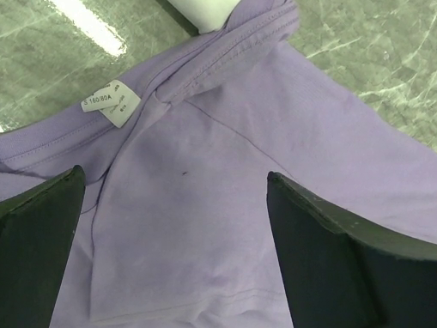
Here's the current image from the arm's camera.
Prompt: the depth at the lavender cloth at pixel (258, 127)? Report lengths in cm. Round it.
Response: 26 cm

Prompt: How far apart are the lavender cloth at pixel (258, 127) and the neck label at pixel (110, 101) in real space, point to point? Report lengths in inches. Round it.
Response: 4 in

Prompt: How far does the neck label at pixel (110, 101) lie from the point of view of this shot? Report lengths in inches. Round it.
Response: 9 in

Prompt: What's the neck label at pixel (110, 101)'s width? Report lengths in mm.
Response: 27 mm

